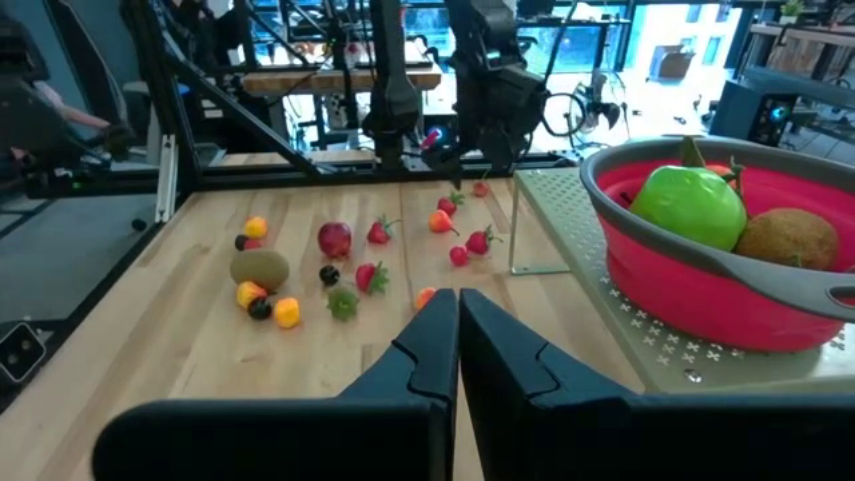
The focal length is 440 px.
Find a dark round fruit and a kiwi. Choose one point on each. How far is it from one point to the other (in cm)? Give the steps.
Dark round fruit: at (327, 274), depth ≈ 53.3 cm
Kiwi: at (259, 265), depth ≈ 51.4 cm
Difference in the image plane ≈ 7.8 cm
Depth difference = 53.3 − 51.4 = 1.9 cm
Straight-line distance = √(difference in the image plane² + depth difference²) = √(7.8² + 1.9²) = 8.0 cm
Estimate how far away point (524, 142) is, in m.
0.607
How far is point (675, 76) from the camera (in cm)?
370.7
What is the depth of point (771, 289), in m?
0.189
